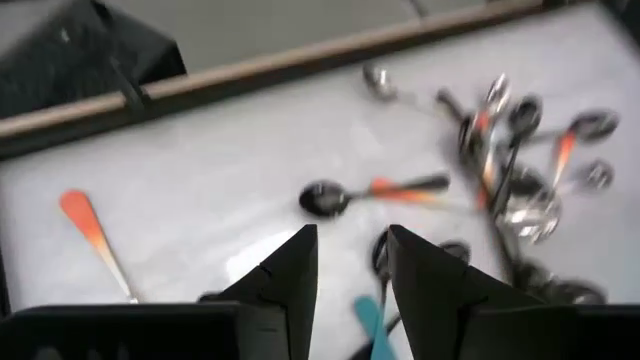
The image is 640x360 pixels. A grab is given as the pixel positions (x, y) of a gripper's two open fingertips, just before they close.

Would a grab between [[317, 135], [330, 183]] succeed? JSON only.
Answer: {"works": false, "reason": "finger_hits_object"}

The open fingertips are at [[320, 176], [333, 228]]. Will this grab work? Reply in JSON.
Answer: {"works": true}

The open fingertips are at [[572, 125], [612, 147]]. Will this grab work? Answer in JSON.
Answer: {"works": false, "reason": "slips"}

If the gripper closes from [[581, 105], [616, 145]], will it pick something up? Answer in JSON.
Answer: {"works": true}

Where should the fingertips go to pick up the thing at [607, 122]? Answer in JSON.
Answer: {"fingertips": [[584, 108], [604, 143]]}

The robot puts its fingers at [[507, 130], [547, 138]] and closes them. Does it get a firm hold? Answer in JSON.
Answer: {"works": false, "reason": "slips"}

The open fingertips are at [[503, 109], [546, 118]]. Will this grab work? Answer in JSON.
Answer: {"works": true}

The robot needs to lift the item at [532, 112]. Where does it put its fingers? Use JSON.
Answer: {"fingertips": [[506, 107], [544, 124]]}

